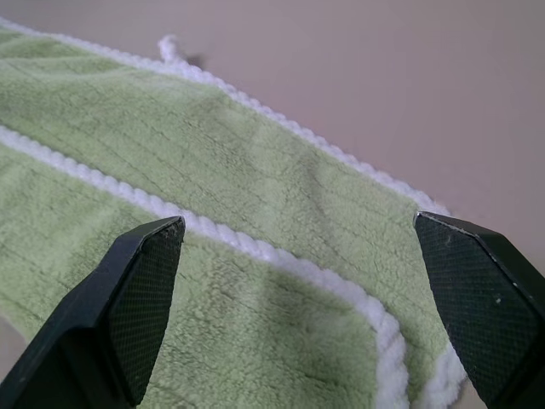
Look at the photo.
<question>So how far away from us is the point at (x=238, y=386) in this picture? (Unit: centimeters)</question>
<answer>11.0 cm.</answer>
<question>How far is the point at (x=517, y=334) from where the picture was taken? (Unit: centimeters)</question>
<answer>6.0 cm.</answer>
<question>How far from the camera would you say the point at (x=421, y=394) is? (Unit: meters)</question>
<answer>0.109 m.</answer>
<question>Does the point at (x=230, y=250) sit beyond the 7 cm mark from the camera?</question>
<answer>Yep.</answer>
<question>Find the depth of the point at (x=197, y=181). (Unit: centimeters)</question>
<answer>15.2 cm.</answer>
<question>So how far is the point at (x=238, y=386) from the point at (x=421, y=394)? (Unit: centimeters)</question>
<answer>6.0 cm.</answer>
